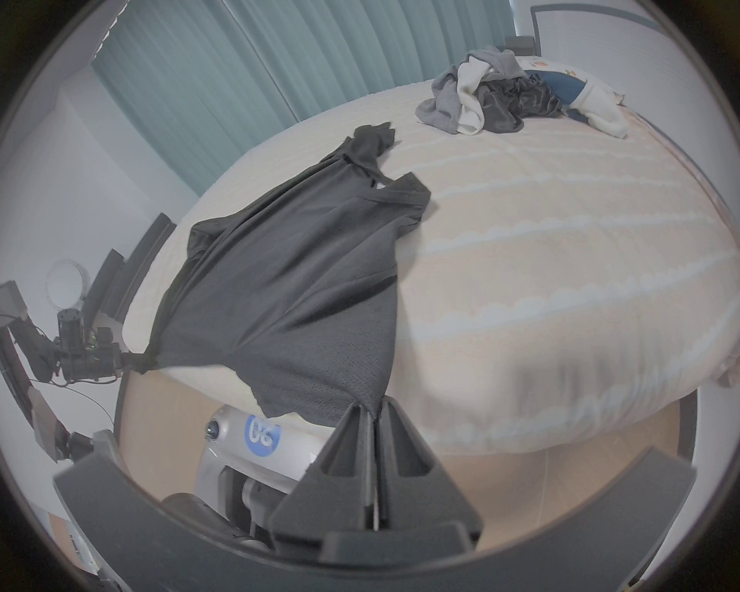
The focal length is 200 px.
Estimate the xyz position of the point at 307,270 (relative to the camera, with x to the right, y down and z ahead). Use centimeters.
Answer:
(-6.0, -2.5, 19.1)

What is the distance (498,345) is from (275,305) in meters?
0.194

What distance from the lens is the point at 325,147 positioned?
16.84 inches

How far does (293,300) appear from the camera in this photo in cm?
18.3

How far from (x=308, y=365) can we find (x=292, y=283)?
90 millimetres

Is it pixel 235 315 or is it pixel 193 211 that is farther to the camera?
pixel 193 211

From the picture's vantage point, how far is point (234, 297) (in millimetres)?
225

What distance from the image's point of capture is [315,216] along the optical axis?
9.58 inches

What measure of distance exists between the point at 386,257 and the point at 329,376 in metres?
0.100

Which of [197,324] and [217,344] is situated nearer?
[217,344]

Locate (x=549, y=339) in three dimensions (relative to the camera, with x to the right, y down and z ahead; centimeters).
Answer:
(12.2, 2.9, 10.5)

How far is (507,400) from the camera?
0.333ft

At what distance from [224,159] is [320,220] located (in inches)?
90.48

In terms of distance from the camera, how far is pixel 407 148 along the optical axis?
285 millimetres

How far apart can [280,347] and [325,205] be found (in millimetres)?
186

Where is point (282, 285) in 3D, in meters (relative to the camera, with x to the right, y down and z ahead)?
(-0.090, -0.011, 0.200)

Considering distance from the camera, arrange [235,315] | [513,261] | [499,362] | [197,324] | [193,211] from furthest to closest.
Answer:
[193,211] → [197,324] → [235,315] → [513,261] → [499,362]

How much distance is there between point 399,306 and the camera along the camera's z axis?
0.156m

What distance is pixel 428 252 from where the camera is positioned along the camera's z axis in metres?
0.171

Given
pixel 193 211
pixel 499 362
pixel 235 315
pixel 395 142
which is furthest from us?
pixel 193 211

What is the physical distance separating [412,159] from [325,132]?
18.53 inches

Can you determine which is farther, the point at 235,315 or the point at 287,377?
the point at 235,315

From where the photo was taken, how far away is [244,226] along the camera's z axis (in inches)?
11.54
